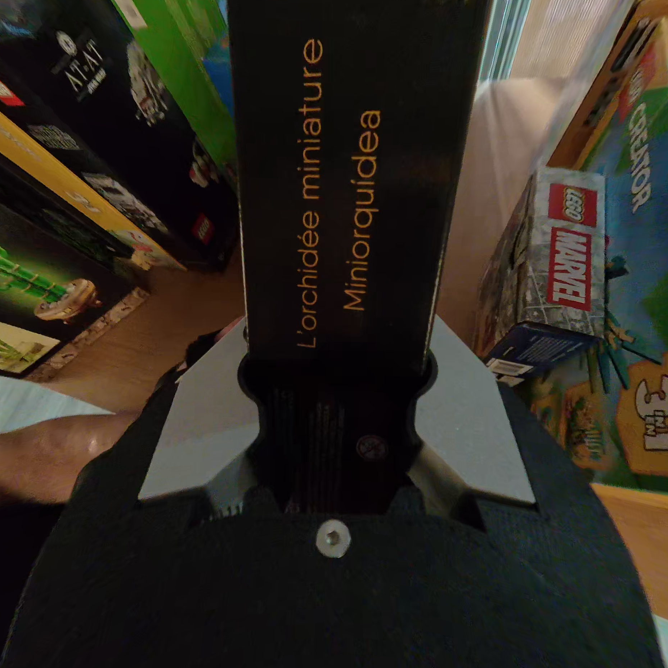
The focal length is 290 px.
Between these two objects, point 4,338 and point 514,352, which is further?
point 4,338

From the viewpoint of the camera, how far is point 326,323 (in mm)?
85

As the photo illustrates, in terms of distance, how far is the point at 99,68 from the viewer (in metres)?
0.228

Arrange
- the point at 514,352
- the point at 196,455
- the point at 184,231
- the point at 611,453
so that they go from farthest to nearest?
1. the point at 184,231
2. the point at 514,352
3. the point at 611,453
4. the point at 196,455

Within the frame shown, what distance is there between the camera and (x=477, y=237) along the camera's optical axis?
35.8 centimetres

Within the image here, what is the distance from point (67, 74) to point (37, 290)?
0.231 metres

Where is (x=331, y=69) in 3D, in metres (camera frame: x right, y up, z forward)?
(-0.001, 0.058, 0.065)

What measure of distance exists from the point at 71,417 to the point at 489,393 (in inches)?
16.44

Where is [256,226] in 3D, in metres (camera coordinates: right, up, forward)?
(-0.021, 0.029, 0.079)

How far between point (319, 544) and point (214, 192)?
0.409 metres

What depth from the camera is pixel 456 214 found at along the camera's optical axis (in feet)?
1.229

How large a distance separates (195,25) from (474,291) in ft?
1.127

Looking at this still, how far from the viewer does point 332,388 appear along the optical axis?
0.092 m

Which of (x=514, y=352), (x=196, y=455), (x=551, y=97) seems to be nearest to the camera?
(x=196, y=455)

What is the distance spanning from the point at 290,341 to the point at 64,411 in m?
2.447

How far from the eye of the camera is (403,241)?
0.075 meters

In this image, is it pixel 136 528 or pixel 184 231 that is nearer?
pixel 136 528

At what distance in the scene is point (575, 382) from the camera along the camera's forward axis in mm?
186

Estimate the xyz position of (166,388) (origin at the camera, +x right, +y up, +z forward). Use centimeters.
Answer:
(-4.9, -1.6, 8.5)

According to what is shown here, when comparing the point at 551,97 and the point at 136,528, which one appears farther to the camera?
the point at 551,97

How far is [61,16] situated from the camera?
0.202 metres

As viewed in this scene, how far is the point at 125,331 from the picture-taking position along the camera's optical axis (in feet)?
1.353

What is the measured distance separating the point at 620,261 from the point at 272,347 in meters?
0.201
